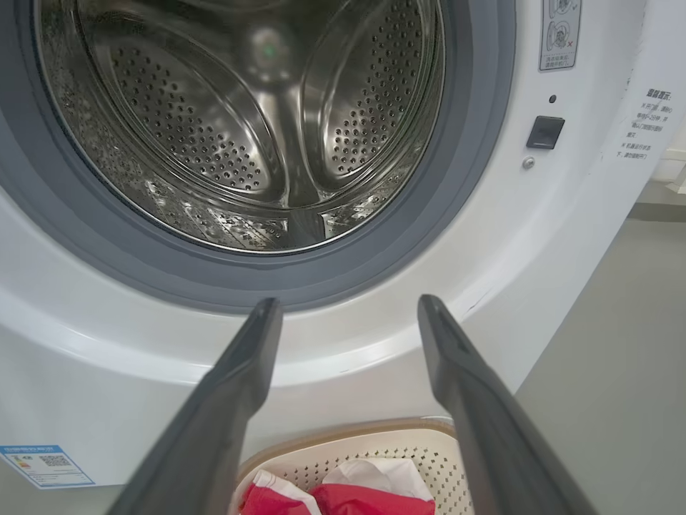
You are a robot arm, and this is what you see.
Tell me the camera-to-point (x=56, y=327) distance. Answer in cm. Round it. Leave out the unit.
29
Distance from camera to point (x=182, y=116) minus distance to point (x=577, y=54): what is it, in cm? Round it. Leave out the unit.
34
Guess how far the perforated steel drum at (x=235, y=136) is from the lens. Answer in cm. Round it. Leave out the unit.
59
